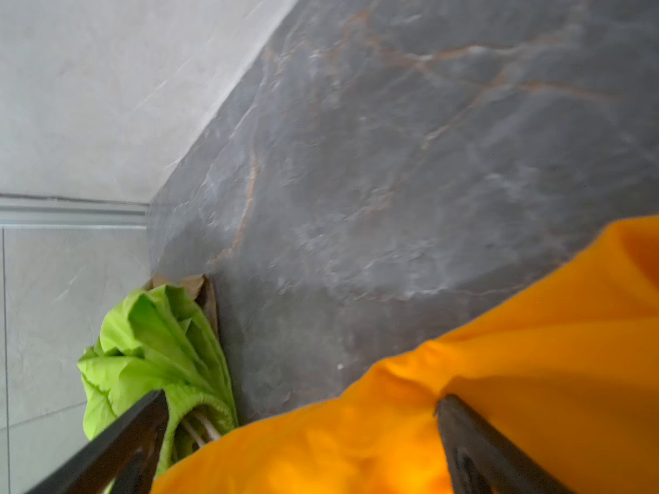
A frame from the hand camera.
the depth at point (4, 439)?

approx. 33.4 centimetres

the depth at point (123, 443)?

approx. 6.7 centimetres

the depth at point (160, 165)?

approx. 34.7 centimetres

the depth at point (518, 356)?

approx. 9.0 centimetres

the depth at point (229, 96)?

approx. 21.7 centimetres

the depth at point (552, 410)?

approx. 8.6 centimetres

